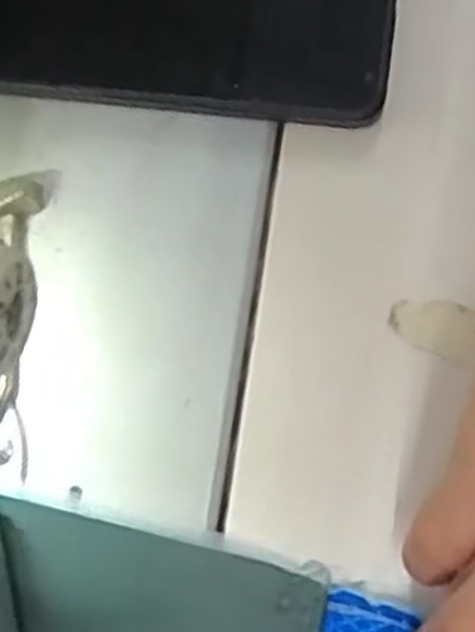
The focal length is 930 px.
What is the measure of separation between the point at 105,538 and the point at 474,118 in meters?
0.151

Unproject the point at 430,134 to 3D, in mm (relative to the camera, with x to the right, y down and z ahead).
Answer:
(54, -51, 256)

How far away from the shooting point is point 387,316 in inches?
9.96

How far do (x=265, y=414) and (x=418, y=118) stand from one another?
0.305 ft

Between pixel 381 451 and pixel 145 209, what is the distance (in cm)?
9.5

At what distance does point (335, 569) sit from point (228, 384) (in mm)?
55

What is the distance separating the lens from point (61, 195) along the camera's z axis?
10.66 inches

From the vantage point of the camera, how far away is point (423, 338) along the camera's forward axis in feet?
0.823

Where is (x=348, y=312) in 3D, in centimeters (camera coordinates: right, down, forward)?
(3.1, -0.1, 25.5)

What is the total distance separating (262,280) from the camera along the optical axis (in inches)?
10.21

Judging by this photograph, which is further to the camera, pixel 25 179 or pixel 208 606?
pixel 25 179

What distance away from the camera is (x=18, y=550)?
0.829 ft

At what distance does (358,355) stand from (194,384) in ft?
0.149

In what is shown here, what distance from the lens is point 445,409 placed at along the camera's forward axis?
0.813 ft

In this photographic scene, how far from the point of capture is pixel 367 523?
0.246 meters

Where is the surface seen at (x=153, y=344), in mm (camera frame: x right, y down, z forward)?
(-23, 7, 261)

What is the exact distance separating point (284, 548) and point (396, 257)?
0.083 meters

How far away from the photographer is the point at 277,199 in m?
0.261

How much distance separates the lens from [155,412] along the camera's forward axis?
25.8 centimetres
